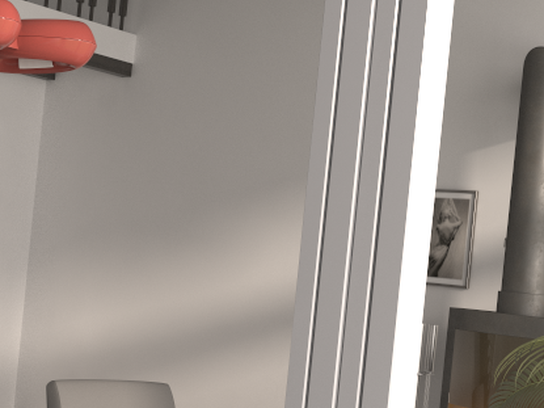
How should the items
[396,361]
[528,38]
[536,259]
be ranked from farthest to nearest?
[528,38] → [536,259] → [396,361]

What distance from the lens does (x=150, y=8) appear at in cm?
878

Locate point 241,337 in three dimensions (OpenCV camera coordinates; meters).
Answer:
(-0.20, 0.91, 7.87)

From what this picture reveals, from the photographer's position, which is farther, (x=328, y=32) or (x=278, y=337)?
(x=278, y=337)

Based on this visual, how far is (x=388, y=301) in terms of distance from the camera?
135cm

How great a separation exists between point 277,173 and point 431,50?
6.46 m

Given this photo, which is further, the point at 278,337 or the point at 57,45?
the point at 278,337

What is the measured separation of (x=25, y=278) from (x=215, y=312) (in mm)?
2073

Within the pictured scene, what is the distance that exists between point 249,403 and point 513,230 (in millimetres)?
2585

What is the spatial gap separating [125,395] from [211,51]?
10.9 ft

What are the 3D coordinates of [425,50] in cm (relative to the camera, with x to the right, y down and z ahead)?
(18, -18, 136)

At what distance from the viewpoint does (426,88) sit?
4.47 feet

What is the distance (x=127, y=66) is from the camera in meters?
8.80

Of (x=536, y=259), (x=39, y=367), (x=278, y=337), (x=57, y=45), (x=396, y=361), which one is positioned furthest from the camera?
(x=39, y=367)

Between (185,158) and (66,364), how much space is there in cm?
193

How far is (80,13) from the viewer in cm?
845

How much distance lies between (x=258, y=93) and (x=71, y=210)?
201cm

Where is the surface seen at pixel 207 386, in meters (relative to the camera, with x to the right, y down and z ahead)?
(-0.45, 1.27, 8.01)

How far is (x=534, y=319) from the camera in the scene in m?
5.74

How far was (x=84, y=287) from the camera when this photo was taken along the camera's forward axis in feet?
29.3

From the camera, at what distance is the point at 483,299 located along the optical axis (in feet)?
22.1

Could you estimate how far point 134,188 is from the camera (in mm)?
8681
